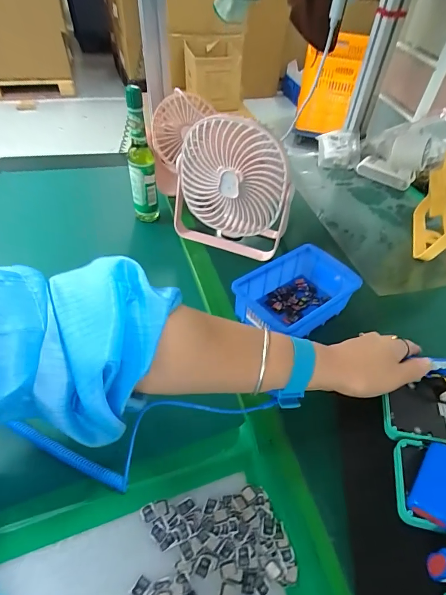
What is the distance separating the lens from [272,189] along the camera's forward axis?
473 millimetres

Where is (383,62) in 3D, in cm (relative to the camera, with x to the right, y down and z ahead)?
(32.8, -47.0, 75.7)

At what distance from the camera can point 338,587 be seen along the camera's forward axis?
9.99 inches

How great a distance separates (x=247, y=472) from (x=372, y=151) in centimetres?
70.2

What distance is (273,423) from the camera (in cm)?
34.9

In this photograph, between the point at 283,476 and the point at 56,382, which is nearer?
the point at 56,382

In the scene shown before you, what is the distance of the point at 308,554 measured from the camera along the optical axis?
273mm

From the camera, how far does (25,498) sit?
1.002 feet

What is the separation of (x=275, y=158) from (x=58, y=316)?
1.091 feet

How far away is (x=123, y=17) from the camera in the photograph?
6.614 feet

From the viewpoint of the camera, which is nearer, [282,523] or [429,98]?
[282,523]

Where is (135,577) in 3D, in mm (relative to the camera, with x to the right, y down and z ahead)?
(-71, 227, 262)

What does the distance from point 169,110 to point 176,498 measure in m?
0.544

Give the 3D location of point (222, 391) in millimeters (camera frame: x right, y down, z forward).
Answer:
(0, 85, 305)

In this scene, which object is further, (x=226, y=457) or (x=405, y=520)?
(x=226, y=457)

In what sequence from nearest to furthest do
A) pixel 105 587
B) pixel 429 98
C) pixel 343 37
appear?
pixel 105 587
pixel 429 98
pixel 343 37

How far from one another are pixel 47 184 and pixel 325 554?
28.78 inches

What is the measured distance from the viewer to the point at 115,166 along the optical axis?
71.0 centimetres

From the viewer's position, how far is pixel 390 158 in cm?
69.2

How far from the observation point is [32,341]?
209 millimetres

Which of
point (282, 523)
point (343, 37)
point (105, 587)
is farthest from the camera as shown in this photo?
point (343, 37)

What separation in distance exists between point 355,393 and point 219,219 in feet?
1.063

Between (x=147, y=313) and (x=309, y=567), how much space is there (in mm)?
249
